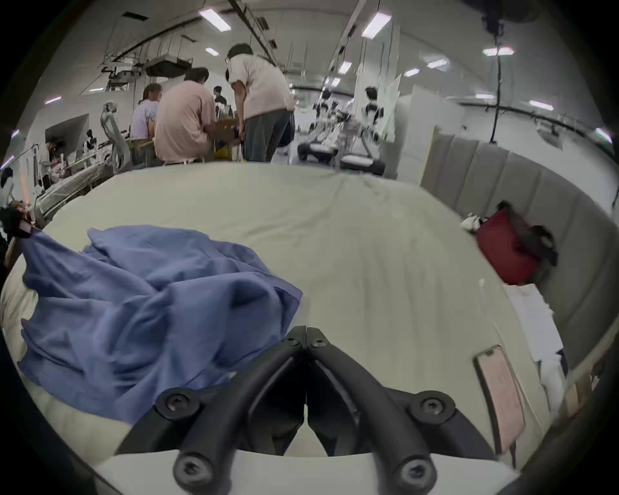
[request] I want to know how far the spot at pixel (414, 344) is from the camera.
[reply] approximately 17.2 centimetres
[request] distance camera the spot at pixel (306, 277)
[reply] approximately 24.2 centimetres
[request] From this vantage point, how far off is the spot at pixel (261, 90)?
[reply] approximately 83.2 centimetres
[request] How far is the spot at pixel (261, 90) to the spot at pixel (213, 133)?
[reply] approximately 48.5 centimetres
[request] Check which of the spot at pixel (398, 295) and the spot at pixel (240, 238) is farther from the camera.
[reply] the spot at pixel (240, 238)
[request] Hey, which is nearer the camera, the spot at pixel (213, 133) or the spot at pixel (388, 314)?
[reply] the spot at pixel (388, 314)
[request] how far between the spot at pixel (388, 314) and the spot at pixel (414, 344)
[reply] approximately 5.1 centimetres
